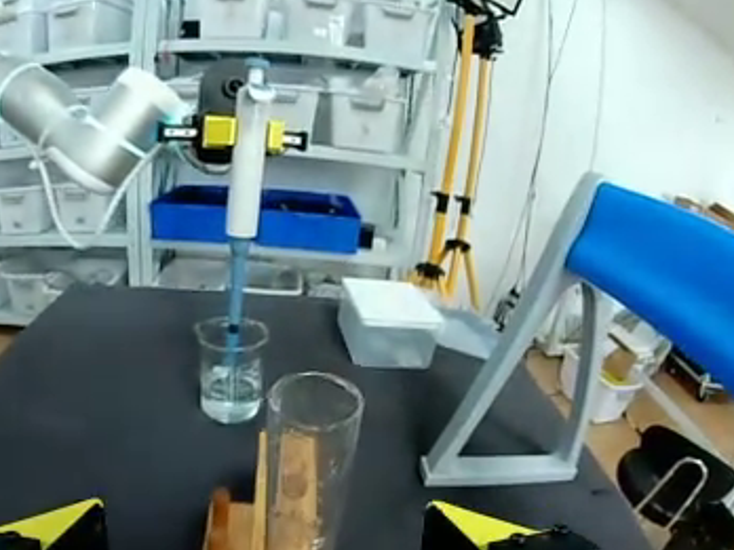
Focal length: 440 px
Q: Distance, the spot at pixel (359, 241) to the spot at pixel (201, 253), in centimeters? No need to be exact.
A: Around 78 cm
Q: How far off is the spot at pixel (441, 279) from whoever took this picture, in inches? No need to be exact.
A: Around 70 in
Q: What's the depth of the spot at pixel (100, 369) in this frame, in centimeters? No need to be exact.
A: Around 41 cm
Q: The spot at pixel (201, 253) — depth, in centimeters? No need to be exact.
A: Around 208 cm
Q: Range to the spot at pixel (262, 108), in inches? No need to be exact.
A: Around 12 in
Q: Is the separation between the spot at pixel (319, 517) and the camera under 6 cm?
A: No
